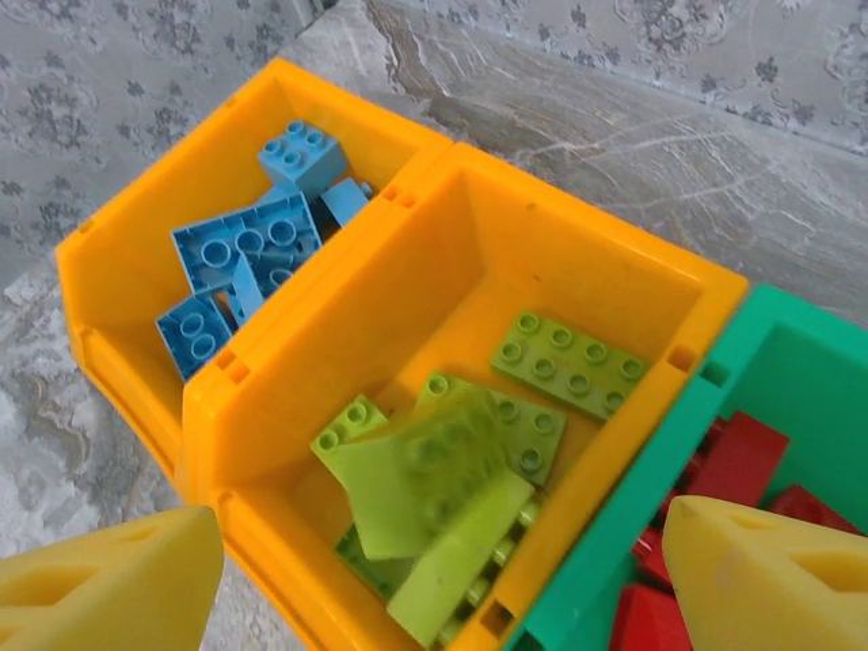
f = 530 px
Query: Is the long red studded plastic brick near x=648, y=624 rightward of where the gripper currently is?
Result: Yes
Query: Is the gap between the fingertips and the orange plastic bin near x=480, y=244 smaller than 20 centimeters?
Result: Yes
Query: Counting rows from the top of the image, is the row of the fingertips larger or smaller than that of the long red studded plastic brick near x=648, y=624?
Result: Smaller
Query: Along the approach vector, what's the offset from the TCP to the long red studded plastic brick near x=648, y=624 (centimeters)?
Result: 3.7
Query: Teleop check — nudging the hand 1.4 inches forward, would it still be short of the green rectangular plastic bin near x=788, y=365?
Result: Yes
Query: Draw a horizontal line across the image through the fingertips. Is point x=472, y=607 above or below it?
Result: Below
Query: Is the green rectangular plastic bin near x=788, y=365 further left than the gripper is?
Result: No
